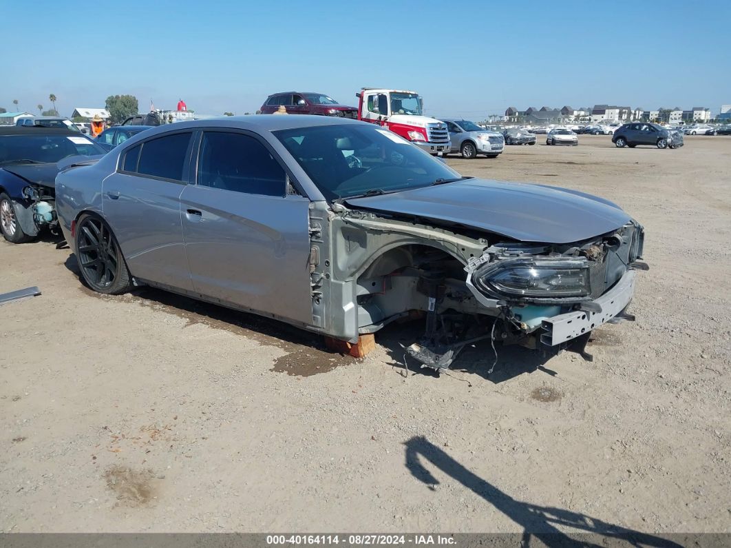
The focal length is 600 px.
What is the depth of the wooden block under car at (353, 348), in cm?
447.7
